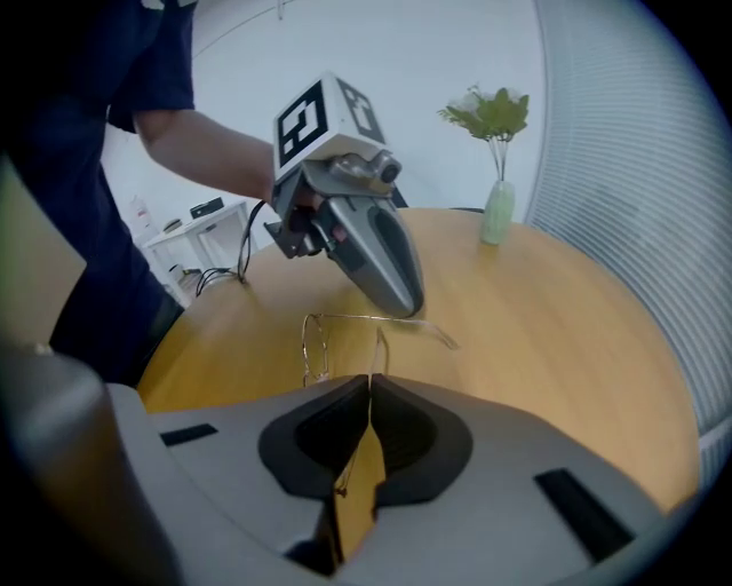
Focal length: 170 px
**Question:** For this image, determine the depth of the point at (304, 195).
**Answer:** Approx. 116 mm.

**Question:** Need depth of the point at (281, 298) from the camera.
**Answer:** Approx. 234 mm.

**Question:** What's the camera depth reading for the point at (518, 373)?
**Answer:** Approx. 124 mm.

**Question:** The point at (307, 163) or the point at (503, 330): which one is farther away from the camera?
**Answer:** The point at (503, 330).

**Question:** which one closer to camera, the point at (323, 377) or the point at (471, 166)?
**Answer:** The point at (323, 377).

